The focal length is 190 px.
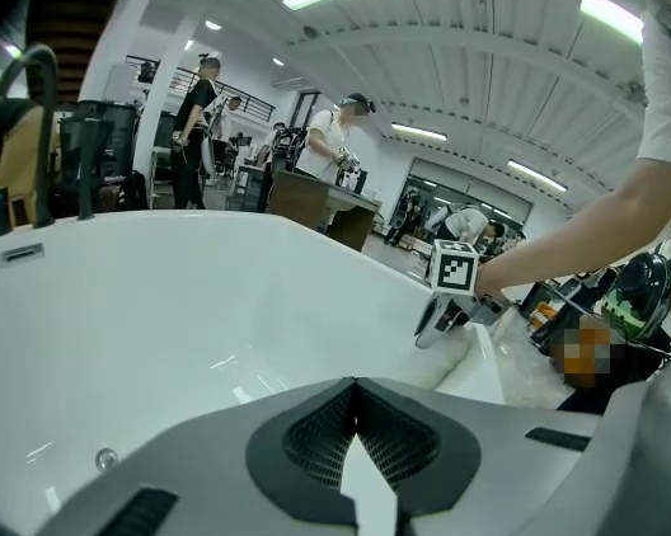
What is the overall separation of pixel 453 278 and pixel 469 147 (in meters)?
5.062

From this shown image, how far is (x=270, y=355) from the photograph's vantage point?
585mm

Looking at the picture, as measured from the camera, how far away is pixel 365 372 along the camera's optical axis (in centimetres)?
45.8

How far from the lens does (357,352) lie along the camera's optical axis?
0.477m

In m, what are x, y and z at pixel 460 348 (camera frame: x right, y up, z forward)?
(0.232, -0.148, 0.294)

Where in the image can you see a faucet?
(50, 94)

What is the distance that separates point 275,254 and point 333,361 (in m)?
0.388

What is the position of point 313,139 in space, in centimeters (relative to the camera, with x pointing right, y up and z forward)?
(-18.4, 100.1, 136.2)

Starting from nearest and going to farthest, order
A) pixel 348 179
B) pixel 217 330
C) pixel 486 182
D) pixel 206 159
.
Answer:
pixel 217 330
pixel 348 179
pixel 206 159
pixel 486 182

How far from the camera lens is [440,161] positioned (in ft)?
14.135

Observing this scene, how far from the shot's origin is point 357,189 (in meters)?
1.322

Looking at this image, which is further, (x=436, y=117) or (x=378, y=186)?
(x=378, y=186)

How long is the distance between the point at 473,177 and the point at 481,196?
1.740 feet

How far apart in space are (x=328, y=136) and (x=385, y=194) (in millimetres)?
3999

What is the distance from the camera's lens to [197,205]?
2003mm

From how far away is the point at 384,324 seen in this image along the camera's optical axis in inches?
18.08

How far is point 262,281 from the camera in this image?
2.052 feet

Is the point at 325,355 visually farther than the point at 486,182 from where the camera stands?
No
